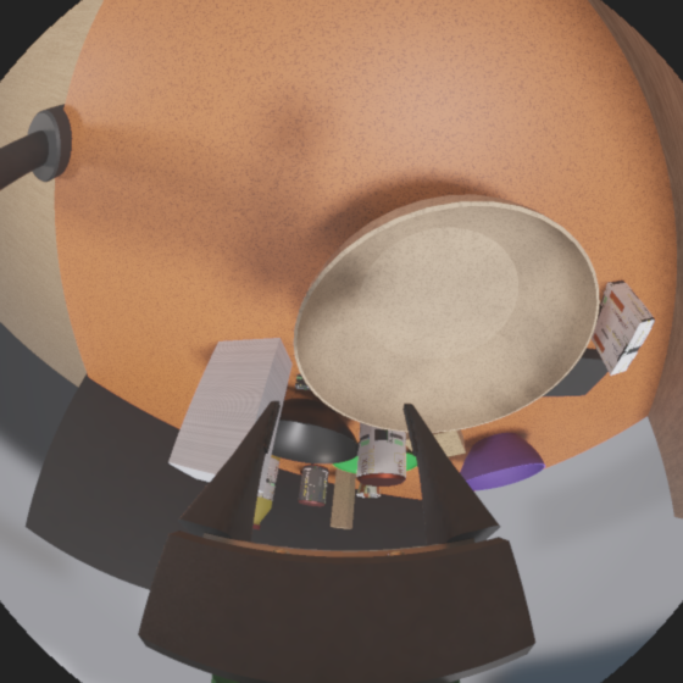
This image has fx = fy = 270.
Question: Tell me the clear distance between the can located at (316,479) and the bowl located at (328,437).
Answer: 224 mm

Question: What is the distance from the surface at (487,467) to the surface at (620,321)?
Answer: 347 mm

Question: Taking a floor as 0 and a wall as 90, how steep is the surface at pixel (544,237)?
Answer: 60 degrees

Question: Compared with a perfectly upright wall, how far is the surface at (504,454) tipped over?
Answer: 24 degrees

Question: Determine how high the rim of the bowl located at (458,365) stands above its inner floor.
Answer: 73 mm

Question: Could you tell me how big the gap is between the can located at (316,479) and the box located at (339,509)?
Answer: 23 mm

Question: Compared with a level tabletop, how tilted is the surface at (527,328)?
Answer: 46 degrees

